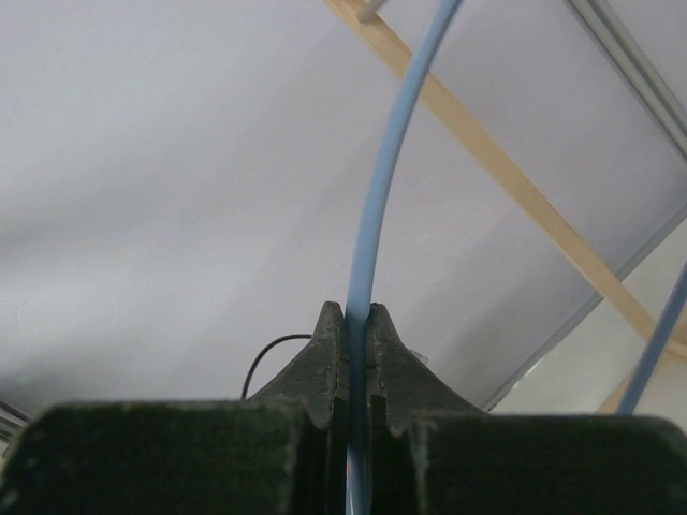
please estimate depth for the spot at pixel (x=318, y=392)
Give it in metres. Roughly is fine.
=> 0.08 metres.
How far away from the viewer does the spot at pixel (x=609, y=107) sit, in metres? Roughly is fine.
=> 0.70 metres.
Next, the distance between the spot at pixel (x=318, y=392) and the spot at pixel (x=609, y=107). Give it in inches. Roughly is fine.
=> 31 inches.
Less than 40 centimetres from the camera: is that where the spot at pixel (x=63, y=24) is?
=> No.
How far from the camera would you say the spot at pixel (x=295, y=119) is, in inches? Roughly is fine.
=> 26 inches.
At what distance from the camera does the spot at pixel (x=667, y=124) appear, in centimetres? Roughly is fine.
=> 70 centimetres.
